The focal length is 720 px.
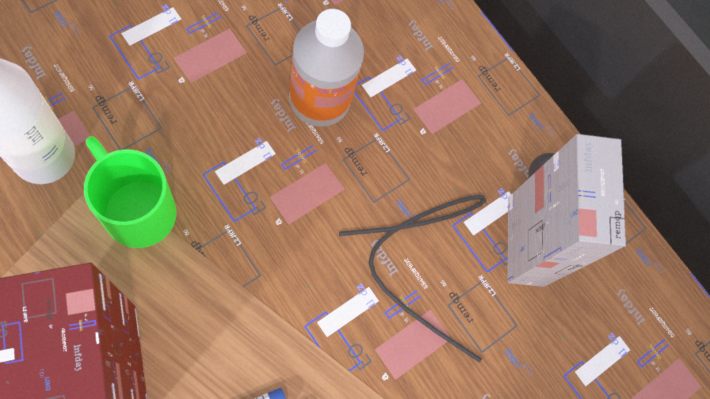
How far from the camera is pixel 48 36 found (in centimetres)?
74.7

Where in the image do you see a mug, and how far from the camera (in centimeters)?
(129, 195), 70.2 centimeters

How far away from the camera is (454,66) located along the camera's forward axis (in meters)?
0.797

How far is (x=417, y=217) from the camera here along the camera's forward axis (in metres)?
0.733

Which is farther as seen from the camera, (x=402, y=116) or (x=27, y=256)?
(x=402, y=116)

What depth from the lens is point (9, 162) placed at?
2.128 feet

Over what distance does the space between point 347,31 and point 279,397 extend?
1.085 ft

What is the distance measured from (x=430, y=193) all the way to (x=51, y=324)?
0.398 metres

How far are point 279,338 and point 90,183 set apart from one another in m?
0.222

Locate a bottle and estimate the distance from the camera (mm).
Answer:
(325, 69), 650 mm

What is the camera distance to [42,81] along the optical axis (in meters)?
0.731

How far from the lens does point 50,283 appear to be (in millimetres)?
488

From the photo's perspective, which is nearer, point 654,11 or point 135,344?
point 135,344

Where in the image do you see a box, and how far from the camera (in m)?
(567, 212), 0.594 m

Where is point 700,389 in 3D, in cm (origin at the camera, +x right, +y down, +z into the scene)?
(34.5, 19.1, 72.1)

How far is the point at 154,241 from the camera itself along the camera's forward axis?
68.7cm

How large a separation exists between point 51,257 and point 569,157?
480mm

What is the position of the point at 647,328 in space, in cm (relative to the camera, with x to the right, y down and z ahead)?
(29.8, 13.2, 73.3)

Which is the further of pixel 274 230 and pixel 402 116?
pixel 402 116

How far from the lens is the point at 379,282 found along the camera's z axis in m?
0.708
